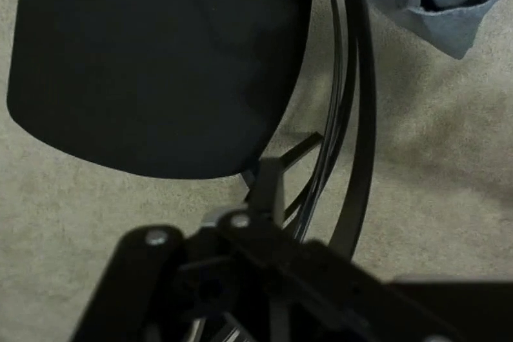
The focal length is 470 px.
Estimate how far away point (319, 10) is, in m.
1.109
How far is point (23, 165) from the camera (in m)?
1.352
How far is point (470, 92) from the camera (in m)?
1.102
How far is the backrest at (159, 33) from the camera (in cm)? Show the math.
True size ≈ 42.6 cm
Edges: (17, 17), (303, 50)
Apparent size = sqrt((303 - 17)^2 + (50 - 17)^2) = 288 px
Distance = focal length * true size / apparent size = 470 * 42.6 / 288 = 69.5 cm
